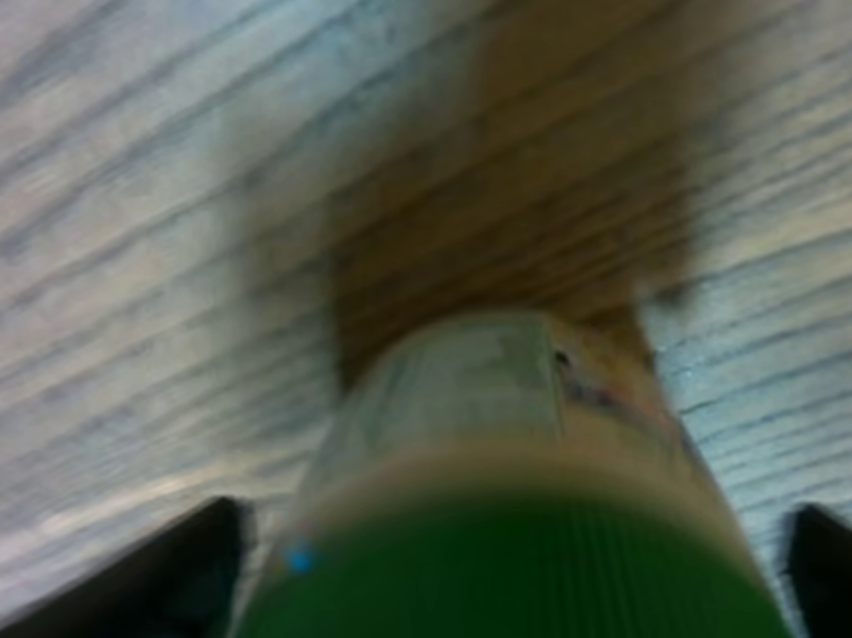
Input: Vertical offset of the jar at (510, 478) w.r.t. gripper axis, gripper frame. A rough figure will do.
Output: Up: 2 cm
